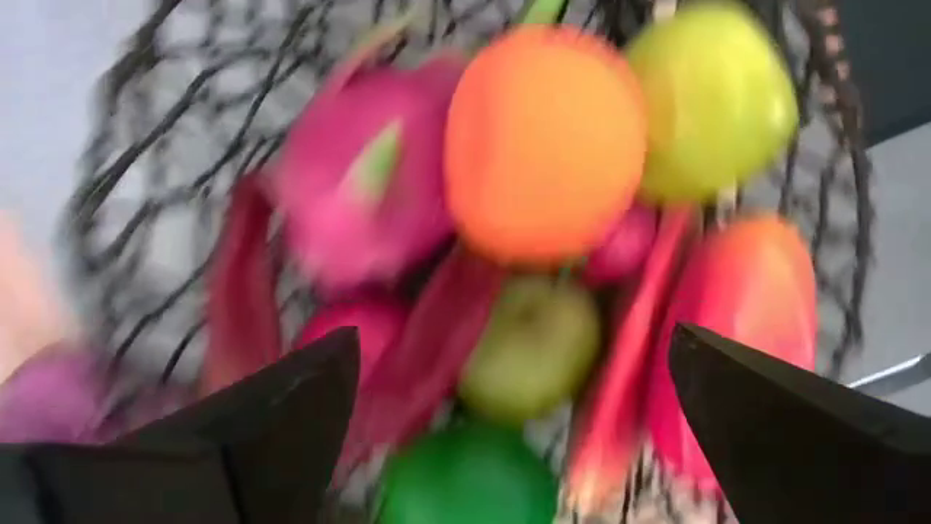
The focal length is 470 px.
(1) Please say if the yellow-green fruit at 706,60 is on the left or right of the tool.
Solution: Right
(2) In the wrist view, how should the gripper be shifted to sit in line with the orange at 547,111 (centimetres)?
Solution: Right: 1.5 centimeters, then up: 4.9 centimeters
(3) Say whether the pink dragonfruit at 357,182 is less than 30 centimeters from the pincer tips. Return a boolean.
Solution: True
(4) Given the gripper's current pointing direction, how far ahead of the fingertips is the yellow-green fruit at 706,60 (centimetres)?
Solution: 7.6 centimeters
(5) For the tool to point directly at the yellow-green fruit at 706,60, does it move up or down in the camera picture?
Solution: Up
